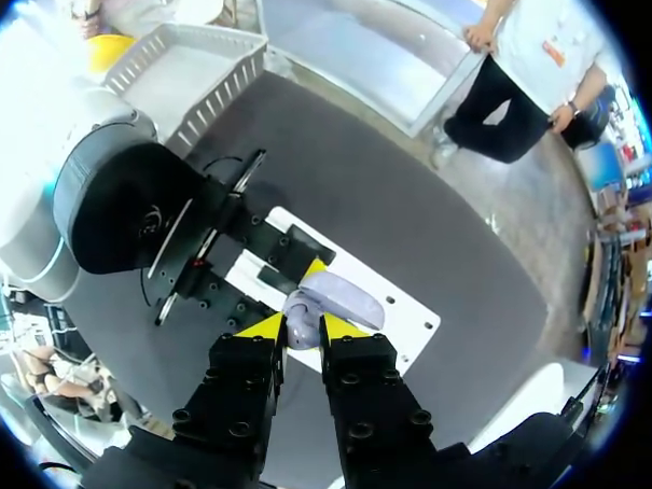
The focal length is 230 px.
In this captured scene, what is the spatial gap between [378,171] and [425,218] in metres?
0.097

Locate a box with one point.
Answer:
[188, 74]

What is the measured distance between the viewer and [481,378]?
12.45 inches

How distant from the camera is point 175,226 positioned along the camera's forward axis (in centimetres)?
10.5

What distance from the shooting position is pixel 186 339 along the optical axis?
0.894ft

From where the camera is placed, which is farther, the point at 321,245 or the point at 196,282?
the point at 321,245

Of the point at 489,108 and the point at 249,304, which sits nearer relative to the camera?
the point at 249,304

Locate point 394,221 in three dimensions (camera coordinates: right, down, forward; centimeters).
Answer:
(9.7, -3.2, 31.1)

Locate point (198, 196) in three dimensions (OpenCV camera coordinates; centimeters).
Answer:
(-6.9, -2.6, 10.9)

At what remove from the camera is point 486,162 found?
111.5 centimetres

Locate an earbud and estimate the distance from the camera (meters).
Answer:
[301,324], 0.109 meters

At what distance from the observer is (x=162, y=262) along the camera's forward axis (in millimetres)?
104

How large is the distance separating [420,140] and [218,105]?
1.150 meters

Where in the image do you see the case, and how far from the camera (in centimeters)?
[347,299], 10.2 centimeters

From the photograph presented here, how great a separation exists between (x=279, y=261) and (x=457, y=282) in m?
0.309

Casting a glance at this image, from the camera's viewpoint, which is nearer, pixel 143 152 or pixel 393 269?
pixel 143 152

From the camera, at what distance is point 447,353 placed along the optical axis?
312mm

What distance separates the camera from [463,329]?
1.037 ft

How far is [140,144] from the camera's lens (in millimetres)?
57

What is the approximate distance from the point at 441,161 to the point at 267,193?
1105 millimetres
